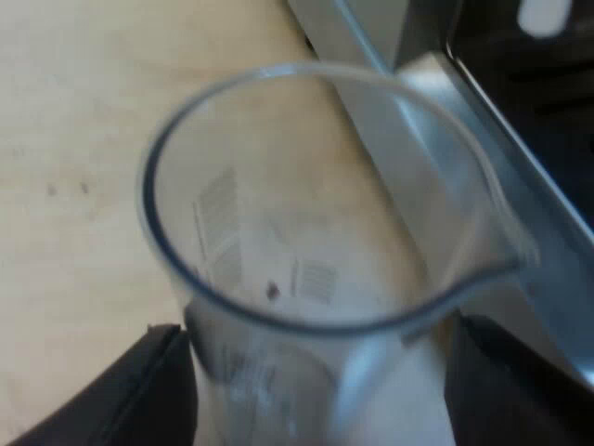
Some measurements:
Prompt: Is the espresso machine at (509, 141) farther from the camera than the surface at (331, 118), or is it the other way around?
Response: The surface at (331, 118).

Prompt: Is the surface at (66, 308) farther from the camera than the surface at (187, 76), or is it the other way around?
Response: The surface at (187, 76).

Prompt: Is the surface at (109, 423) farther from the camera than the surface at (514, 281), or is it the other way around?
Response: The surface at (514, 281).

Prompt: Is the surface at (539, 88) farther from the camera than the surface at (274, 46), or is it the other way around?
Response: The surface at (274, 46).

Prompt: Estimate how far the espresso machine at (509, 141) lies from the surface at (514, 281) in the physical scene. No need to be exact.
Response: Roughly 47mm.

